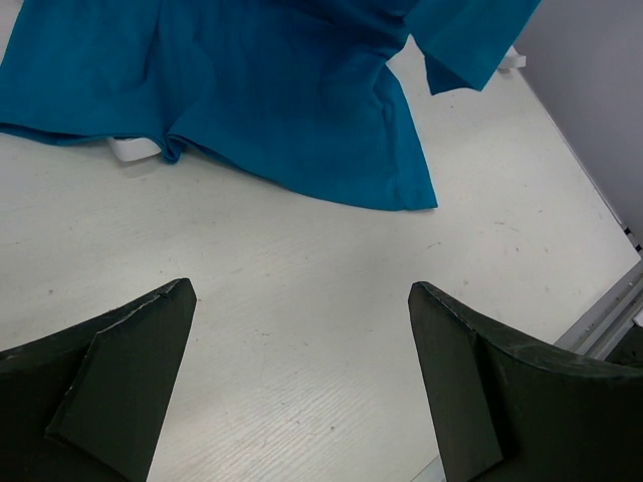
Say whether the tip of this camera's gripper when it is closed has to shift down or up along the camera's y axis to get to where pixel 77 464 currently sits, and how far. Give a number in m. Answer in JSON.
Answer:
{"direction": "down", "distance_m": 0.029}

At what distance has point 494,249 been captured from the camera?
44.3 cm

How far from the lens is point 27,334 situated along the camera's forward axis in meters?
0.243

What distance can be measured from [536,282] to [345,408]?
285 mm

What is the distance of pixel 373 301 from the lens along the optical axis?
354mm

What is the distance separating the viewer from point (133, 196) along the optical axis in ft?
0.984

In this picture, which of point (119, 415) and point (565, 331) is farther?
point (565, 331)

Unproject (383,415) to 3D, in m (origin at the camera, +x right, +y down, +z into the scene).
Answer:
(0.057, 0.139, 0.320)

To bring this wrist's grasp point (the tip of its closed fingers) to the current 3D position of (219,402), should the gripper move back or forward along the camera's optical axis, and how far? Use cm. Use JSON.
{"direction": "forward", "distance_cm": 12.6}

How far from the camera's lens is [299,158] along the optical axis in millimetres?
366

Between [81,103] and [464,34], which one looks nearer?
[464,34]

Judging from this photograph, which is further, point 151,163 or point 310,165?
point 310,165

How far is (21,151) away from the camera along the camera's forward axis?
0.278 metres

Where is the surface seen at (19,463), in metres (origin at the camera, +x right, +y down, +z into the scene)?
(-0.051, 0.038, 0.068)

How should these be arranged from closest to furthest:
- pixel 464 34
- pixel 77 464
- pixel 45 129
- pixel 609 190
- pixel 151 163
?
pixel 77 464 → pixel 464 34 → pixel 45 129 → pixel 151 163 → pixel 609 190

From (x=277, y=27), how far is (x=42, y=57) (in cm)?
22.2

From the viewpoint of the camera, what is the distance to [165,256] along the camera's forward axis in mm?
294

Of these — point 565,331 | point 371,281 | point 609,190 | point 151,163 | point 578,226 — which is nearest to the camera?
point 151,163

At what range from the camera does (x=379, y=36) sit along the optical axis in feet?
1.418

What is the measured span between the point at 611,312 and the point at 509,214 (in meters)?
0.186

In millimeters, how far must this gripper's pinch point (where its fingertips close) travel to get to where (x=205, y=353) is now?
163

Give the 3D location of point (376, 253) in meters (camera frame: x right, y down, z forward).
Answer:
(0.059, 0.008, 0.374)

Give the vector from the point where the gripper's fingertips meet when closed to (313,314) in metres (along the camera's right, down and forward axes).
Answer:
(0.005, 0.041, 0.178)

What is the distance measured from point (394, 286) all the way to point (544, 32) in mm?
537

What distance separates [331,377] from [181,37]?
1.067 ft

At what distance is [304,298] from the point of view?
1.078 ft

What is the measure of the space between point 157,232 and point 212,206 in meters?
0.049
